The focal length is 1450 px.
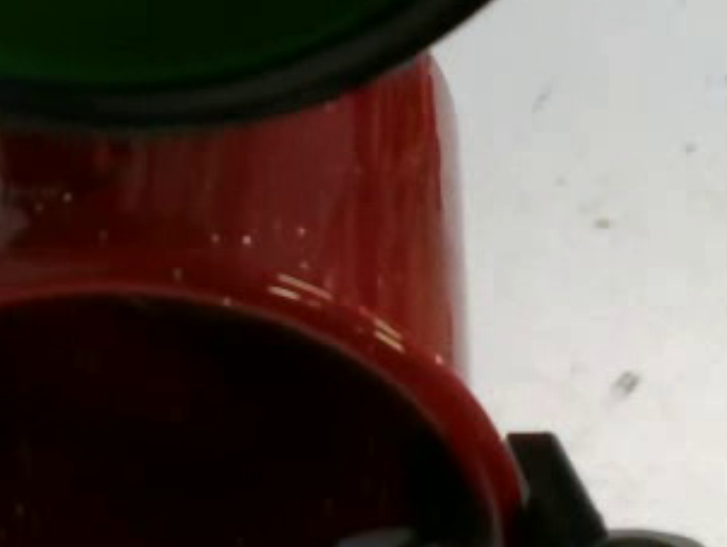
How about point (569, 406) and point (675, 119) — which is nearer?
point (569, 406)

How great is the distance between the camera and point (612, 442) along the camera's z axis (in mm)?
362

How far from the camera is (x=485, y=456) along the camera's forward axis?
0.162 meters

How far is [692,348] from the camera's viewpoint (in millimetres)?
386

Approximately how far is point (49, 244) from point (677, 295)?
0.895 ft

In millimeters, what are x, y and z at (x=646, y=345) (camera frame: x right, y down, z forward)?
(72, 18, 382)

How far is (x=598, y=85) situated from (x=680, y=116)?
2.5 cm

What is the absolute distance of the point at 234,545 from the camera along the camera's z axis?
0.218m

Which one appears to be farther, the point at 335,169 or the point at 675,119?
the point at 675,119

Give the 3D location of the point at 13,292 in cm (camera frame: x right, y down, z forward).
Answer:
(-3.6, 0.2, 14.7)

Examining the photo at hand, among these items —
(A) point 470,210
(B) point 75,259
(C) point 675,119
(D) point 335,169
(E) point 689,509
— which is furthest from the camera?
(C) point 675,119

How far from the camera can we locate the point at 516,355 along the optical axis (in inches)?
14.58

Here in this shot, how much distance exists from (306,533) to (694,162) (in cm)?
24.2

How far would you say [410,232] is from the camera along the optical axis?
17.3cm

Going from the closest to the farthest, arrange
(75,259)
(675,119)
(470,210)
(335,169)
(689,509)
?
1. (75,259)
2. (335,169)
3. (689,509)
4. (470,210)
5. (675,119)

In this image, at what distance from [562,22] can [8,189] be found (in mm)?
313

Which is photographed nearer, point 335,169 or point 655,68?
point 335,169

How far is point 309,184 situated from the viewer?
16.4cm

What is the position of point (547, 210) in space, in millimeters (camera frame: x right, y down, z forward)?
(50, -17, 401)

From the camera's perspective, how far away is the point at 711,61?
45.3 cm

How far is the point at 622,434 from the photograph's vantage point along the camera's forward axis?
1.196 feet
